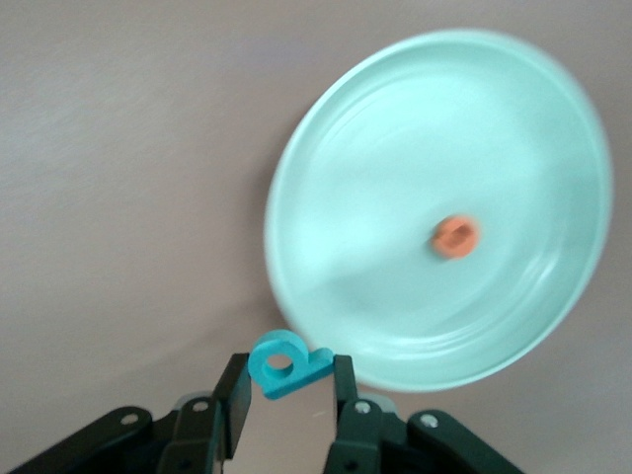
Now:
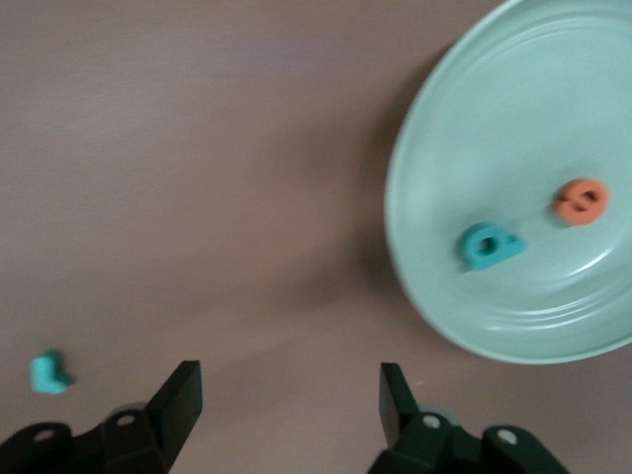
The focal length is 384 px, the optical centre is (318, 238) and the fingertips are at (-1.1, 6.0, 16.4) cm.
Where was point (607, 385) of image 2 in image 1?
[499, 406]
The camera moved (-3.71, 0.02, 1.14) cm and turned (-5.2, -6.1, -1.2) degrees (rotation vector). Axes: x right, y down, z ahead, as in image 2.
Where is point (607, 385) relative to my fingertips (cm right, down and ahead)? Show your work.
Match in image 1: (499, 406)
Lens distortion: small
Without the rotation = (499, 406) rotated by (5.2, 6.1, 1.2) degrees = (541, 378)
Shift in x = 541 - 607 = -66 px
Pixels from centre = 541 - 318 = 223 px
Depth = (focal length · move right - pixels from centre · move ahead) / shift = (384 · (-3.71) - 223 · 1.14) / (-66) = (-1424.64 - 254.22) / (-66) = -1678.86 / (-66) = 25.4 cm
Right of the camera ≈ 19.4 cm
Down from the camera ≈ 9.8 cm
From the fingertips = (right, down, depth) - fingertips = (19.4, 9.8, 25.4) - (-1.1, 6.0, 16.4) = (20.5, 3.8, 9.0) cm
Is that point where the fingertips would close? no
